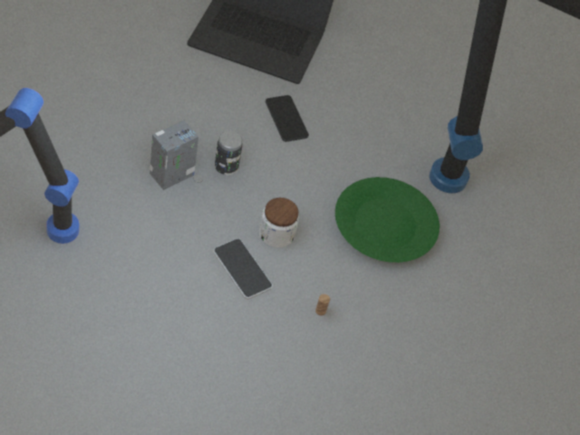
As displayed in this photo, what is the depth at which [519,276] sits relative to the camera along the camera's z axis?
2.667 metres

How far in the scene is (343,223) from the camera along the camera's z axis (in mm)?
2666

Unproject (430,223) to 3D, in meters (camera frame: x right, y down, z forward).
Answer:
(0.350, 0.015, 2.708)

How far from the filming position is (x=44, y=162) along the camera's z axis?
2.332 meters

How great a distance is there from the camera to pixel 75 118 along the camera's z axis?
2.767 meters

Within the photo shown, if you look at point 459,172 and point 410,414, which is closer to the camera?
point 410,414

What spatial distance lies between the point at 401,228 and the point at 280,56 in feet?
2.083

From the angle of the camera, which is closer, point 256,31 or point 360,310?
point 360,310

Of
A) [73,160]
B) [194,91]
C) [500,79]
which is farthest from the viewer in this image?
[500,79]

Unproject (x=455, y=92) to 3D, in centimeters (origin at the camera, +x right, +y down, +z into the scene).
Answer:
(46.2, -34.8, 302.7)

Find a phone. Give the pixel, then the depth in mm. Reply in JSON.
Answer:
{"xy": [286, 118], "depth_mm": 2863}

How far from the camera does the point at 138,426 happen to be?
227.9 centimetres

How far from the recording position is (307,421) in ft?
7.687

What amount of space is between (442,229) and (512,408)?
1.649 feet

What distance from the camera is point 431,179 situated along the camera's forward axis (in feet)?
9.190

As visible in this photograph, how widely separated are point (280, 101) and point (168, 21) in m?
0.417

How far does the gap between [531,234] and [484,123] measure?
377mm

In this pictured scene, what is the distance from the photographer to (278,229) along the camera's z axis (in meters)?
2.551
